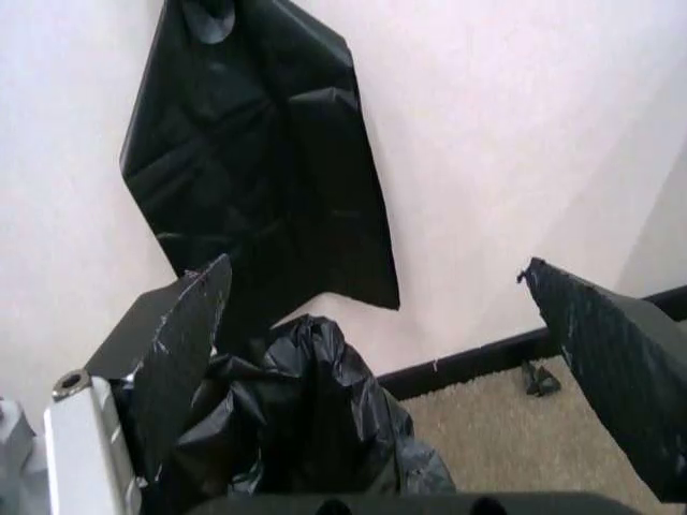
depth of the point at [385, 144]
roughly 44.1 centimetres
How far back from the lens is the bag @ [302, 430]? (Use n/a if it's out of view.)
roughly 39.3 centimetres
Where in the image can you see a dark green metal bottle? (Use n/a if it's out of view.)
n/a
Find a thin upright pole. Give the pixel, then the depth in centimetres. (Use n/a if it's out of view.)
n/a
